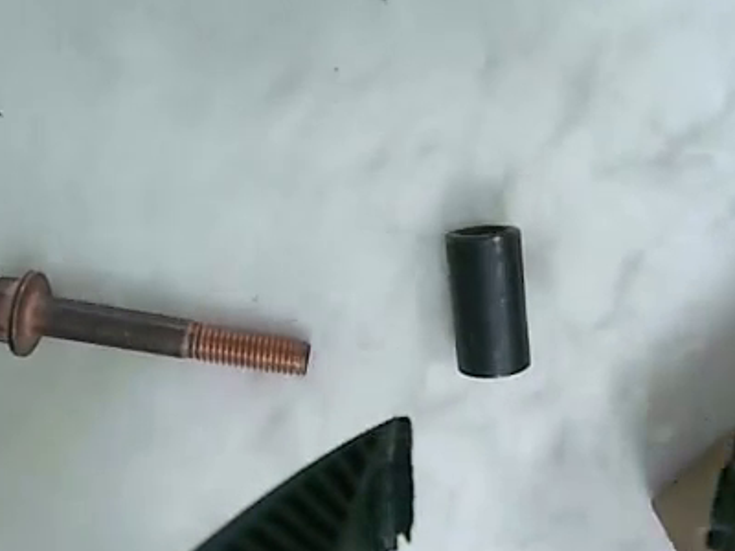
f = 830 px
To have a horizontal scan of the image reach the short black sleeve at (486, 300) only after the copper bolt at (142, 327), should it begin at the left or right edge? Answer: left
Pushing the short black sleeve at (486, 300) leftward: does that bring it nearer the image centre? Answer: yes
